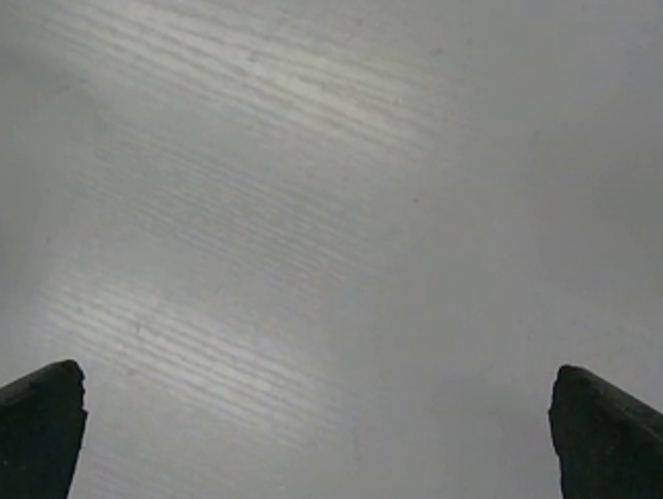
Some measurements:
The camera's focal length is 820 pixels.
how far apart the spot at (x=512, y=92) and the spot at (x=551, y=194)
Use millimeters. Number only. 41
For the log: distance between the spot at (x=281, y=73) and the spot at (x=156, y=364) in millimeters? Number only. 134
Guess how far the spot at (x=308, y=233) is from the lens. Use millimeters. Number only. 333
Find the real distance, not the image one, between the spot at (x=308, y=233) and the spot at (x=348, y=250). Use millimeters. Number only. 18
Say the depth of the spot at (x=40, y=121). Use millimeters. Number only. 362
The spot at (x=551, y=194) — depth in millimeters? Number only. 308
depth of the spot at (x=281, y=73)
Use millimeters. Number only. 333
